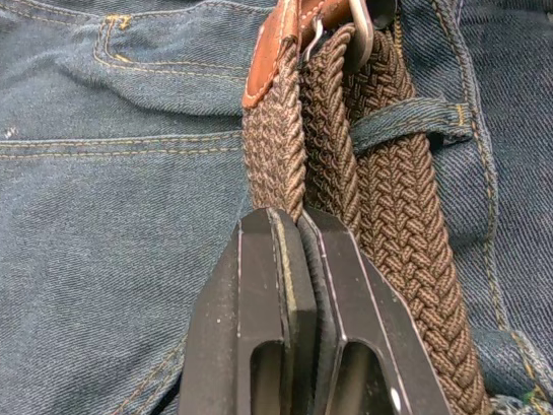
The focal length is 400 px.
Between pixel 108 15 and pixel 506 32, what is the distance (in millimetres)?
194

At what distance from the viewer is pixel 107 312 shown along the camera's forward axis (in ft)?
0.474

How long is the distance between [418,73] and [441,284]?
0.075 m

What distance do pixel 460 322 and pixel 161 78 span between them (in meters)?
0.154

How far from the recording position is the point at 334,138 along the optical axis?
0.337 ft

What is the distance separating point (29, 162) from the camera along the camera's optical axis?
18.8cm

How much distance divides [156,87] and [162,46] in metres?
0.028

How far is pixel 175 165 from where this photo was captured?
166 millimetres

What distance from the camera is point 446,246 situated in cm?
10.2

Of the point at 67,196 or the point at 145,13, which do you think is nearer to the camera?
the point at 67,196

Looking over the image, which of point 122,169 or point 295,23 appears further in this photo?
point 122,169

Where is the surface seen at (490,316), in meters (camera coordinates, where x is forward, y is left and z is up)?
(0.112, -0.059, -0.030)

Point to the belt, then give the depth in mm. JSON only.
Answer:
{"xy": [383, 208], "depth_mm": 106}

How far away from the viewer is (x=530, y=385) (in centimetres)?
9.6

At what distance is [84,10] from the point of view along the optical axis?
224mm

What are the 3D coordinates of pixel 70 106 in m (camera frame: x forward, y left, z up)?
(0.198, 0.104, 0.051)

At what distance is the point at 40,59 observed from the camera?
21.7 cm

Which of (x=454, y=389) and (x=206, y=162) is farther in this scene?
(x=206, y=162)
